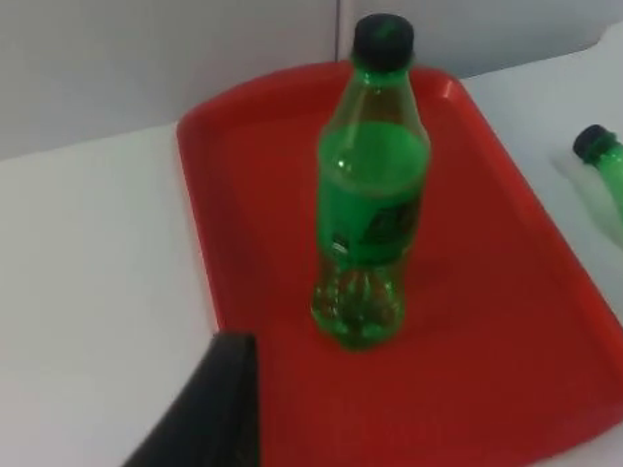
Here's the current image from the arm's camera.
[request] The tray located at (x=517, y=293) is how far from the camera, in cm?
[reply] 57 centimetres
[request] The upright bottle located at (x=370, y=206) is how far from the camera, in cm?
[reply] 44 centimetres
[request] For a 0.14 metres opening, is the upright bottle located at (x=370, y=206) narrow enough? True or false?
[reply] True
